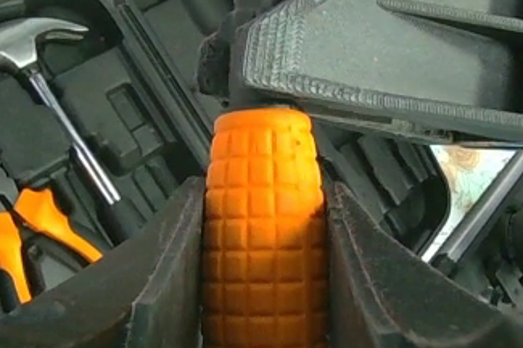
Along the gripper's pointing direction, the black case at (124, 82) lies ahead of the fingertips by 0.148 metres.
Lining my fingers up with the hammer at (7, 47) takes a sideways move of 0.131 metres left.
Lining my fingers up with the black case at (124, 82) takes a sideways move of 0.080 metres left.
The distance from the fingertips to the long screwdriver at (264, 256) is 0.034 metres.
The hammer at (7, 47) lies ahead of the gripper tips, along the gripper axis, by 0.142 metres.
